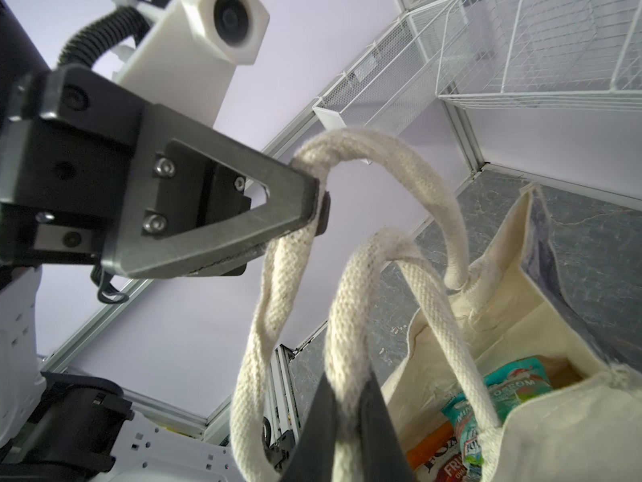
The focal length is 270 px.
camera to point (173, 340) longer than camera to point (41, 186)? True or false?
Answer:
true
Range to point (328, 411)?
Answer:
2.9 in
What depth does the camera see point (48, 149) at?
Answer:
4.0 in
